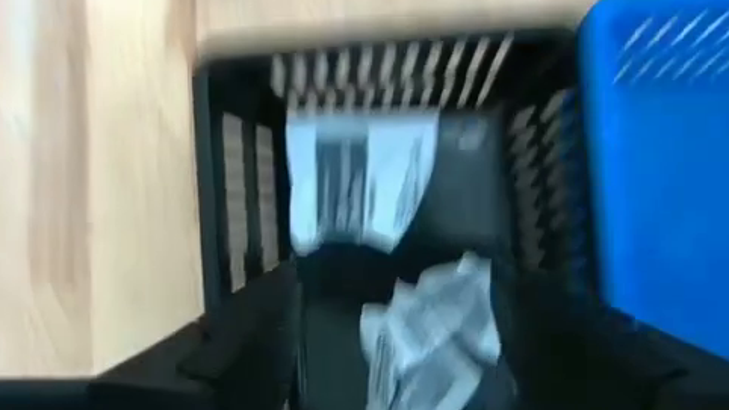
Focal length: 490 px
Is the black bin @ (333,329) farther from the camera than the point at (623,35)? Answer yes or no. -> Yes
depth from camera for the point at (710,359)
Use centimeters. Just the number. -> 6.4
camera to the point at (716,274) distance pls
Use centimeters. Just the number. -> 18.1
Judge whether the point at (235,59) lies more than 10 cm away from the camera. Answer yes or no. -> Yes
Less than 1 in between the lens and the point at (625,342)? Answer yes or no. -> No
